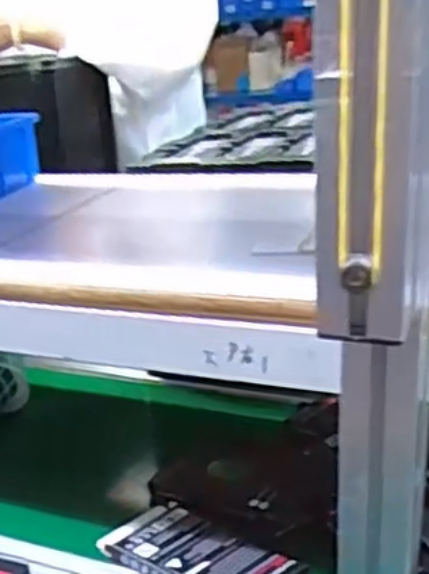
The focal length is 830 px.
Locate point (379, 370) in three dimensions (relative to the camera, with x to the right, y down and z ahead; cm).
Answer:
(8.4, 4.4, 43.7)

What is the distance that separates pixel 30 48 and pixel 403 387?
83.9 centimetres

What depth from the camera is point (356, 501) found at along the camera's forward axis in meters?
0.468

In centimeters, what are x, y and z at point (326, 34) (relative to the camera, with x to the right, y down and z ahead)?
(4.3, -9.7, 35.7)

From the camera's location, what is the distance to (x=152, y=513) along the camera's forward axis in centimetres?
67.3

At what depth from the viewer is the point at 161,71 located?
1.177 metres

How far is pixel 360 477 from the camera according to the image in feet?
1.519

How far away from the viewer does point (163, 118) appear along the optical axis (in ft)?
4.257

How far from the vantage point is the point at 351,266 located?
1.232 ft

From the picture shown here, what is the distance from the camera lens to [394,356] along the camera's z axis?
432mm

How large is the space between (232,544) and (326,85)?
1.240 ft

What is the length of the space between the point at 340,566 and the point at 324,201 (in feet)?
0.760

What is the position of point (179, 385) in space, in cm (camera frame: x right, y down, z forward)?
(-3.9, 10.8, 91.4)

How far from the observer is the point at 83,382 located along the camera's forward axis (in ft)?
2.966

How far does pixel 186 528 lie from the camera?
0.642 m
